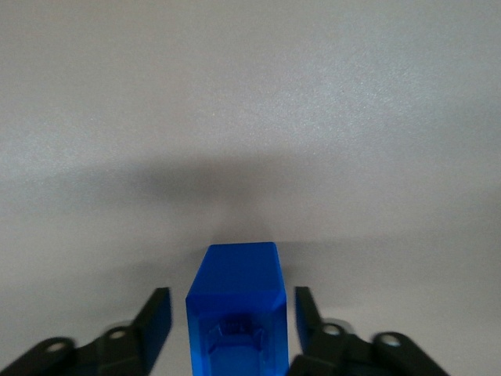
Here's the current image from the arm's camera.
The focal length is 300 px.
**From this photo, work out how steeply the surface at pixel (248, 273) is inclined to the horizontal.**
Approx. 89°

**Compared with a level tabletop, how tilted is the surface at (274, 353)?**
Approx. 27°

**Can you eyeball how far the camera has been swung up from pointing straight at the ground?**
Approx. 9°

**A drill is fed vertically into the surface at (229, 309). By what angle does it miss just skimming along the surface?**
Approx. 77°

